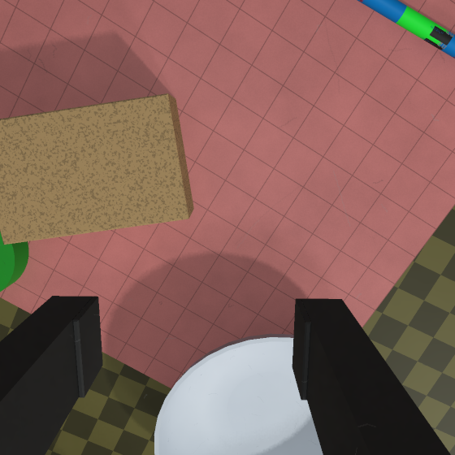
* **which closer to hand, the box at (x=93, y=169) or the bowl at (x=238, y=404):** box
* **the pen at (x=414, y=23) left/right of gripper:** right
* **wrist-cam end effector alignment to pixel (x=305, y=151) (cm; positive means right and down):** (+6, -5)
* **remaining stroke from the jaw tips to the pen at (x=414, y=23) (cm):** 14
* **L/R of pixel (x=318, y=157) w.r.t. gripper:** right
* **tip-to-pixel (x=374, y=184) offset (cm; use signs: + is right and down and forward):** (+11, -3, +15)
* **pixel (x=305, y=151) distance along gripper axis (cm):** 15
